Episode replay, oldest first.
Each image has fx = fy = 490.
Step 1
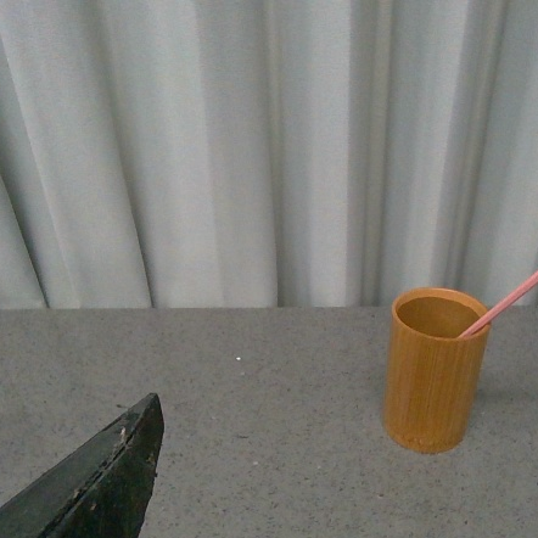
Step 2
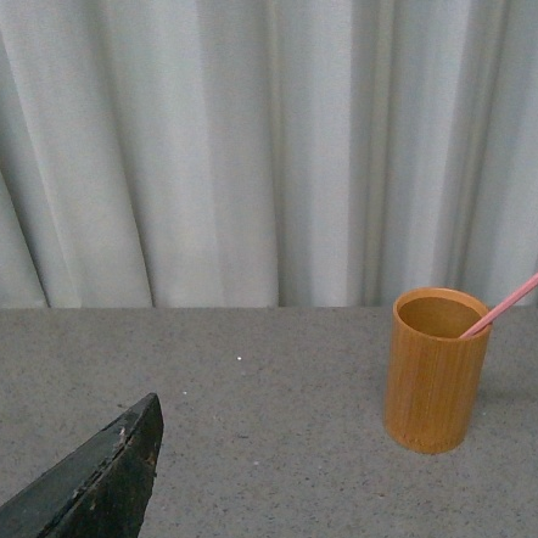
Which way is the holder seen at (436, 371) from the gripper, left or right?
right

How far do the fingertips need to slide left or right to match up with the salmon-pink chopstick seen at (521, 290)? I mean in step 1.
0.145 meters right

